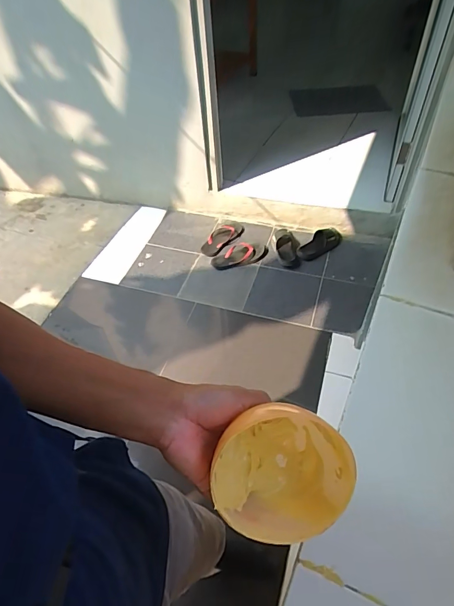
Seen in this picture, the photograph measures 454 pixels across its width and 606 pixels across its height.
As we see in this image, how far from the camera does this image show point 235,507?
1.166ft

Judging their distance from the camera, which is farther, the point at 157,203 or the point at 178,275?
the point at 157,203

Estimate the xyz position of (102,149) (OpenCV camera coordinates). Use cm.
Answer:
(-67.2, -83.0, 215.2)

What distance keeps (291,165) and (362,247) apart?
68.5 cm

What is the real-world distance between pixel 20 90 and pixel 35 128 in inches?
8.03

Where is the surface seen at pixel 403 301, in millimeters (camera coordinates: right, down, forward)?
(279, -3, 628)

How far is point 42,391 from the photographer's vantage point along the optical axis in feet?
1.095

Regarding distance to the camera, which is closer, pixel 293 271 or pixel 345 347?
pixel 345 347

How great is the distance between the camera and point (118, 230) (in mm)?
2089

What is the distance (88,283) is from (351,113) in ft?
5.950

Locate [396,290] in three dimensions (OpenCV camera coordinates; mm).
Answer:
(279, -21, 657)

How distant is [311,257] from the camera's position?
1891 millimetres

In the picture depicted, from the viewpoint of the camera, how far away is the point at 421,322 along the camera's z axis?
615 millimetres

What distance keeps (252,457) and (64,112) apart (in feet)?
7.182

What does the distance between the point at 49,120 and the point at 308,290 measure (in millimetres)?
1615

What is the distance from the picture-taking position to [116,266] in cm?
200.0

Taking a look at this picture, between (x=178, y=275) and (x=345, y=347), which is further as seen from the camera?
(x=178, y=275)

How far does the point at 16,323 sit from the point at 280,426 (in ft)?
0.887

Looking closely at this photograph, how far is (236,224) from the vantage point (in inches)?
81.45

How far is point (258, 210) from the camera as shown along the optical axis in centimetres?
204.4

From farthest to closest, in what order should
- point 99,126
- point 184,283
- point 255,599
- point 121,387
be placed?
point 99,126
point 184,283
point 255,599
point 121,387

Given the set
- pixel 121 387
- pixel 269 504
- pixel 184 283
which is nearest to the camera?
pixel 121 387

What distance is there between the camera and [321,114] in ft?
7.830
